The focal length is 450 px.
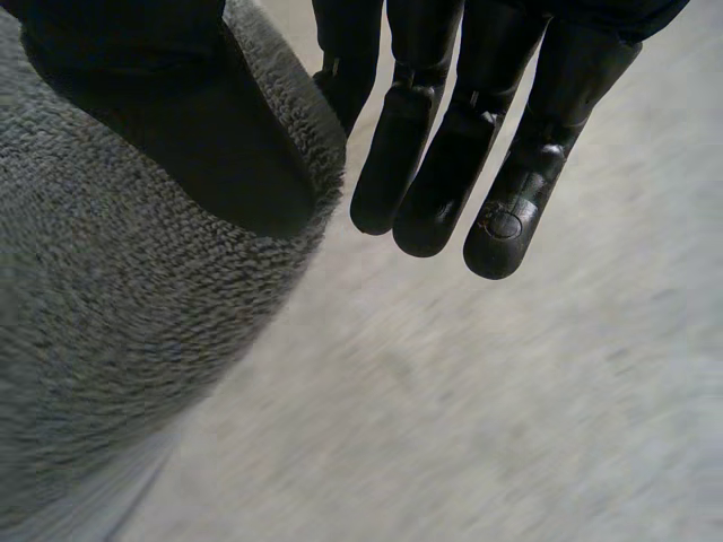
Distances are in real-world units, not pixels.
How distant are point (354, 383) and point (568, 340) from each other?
12.63 inches

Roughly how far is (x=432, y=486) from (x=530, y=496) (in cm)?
13.3

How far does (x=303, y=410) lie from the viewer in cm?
54.4

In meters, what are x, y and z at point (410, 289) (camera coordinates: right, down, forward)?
(0.073, 0.031, 0.615)

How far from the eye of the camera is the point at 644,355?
65.2 cm

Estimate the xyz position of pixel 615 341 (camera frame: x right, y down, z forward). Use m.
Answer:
(0.378, 0.109, 0.649)

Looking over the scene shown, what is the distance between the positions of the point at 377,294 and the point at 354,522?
10.97 inches

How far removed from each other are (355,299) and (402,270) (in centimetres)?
8.1

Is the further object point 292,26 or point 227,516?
point 292,26

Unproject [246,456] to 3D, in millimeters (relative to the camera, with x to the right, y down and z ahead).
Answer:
(-129, 222, 518)

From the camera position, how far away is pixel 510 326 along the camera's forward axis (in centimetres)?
62.9

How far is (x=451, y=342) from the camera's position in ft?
1.99

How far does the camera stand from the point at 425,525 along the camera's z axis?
53.6 cm

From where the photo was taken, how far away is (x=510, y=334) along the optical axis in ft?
2.05

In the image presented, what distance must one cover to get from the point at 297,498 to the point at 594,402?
423mm

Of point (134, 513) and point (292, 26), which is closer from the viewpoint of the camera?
point (134, 513)

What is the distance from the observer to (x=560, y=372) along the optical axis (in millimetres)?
623

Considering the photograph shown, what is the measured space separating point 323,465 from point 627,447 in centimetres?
42.1

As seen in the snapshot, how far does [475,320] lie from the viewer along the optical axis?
62.2cm

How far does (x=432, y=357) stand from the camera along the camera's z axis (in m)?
0.59
